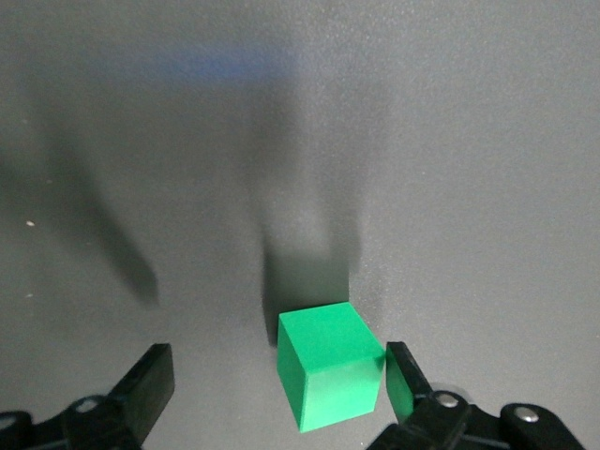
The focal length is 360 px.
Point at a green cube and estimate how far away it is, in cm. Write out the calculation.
Location: (327, 365)
Opposite edges: (314, 308), (349, 418)
Size in pixels = √((349 − 314)² + (418 − 308)²) = 115 px
Actual size ≈ 4.7 cm
Distance from the camera = focal length × actual size ÷ size in pixels = 360 × 4.7 ÷ 115 = 14.7 cm
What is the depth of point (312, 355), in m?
0.14
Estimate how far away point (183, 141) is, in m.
0.12
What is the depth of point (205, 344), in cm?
16.8
